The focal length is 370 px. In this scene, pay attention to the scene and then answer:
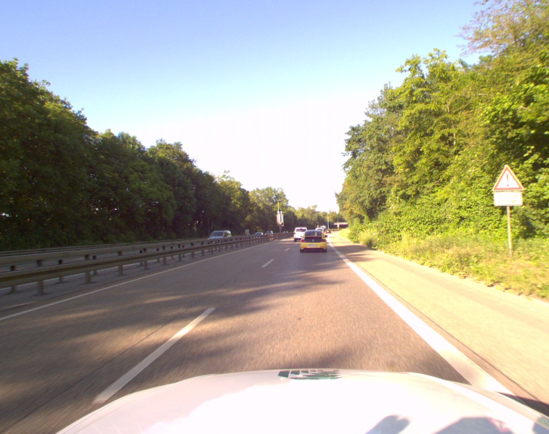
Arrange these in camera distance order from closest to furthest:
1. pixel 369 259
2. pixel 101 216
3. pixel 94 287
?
pixel 94 287
pixel 369 259
pixel 101 216

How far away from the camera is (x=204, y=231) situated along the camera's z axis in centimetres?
7440

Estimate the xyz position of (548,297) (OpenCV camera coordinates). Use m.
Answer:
(5.53, 1.61, 7.05)

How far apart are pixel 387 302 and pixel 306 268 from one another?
6624 millimetres

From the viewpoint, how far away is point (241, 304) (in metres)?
7.67

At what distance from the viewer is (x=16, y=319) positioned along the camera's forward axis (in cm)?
685

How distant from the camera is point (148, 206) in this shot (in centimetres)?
4606

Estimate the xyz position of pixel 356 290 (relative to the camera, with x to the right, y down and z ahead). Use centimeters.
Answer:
(206, 178, 901)

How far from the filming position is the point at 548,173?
43.4ft

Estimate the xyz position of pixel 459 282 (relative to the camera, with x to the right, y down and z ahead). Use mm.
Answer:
(5097, 1782, 9817)

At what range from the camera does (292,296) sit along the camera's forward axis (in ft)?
27.5

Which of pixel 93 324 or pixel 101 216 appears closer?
pixel 93 324

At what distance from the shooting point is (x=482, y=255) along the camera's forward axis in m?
10.6

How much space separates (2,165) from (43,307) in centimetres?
2012

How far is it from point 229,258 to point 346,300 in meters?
12.3

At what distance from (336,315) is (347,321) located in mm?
519

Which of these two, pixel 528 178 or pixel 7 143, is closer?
pixel 528 178

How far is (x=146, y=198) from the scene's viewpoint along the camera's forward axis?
148ft

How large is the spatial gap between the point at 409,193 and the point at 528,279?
2397 centimetres

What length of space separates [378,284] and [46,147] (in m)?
35.6

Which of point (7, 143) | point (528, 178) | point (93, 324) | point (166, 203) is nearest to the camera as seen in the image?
point (93, 324)

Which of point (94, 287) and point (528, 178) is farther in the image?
point (528, 178)

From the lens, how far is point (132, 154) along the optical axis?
1976 inches
